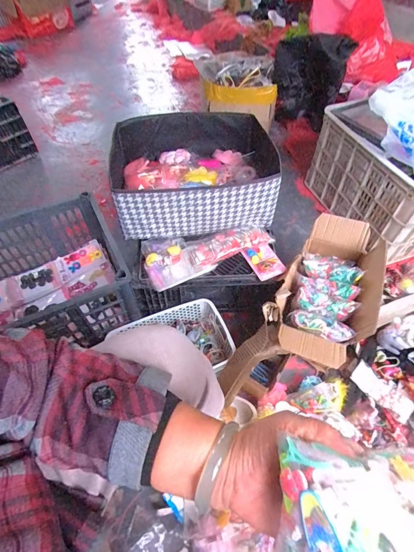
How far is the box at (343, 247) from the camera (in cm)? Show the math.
Edge pixels: (331, 214), (331, 368)
Actual size ≈ 37.2 cm
Size in the image = 368 - 214 = 154 px
Focal length ≈ 310 px
Depth = focal length · actual size / size in the image = 310 · 37.2 / 154 = 74.9 cm
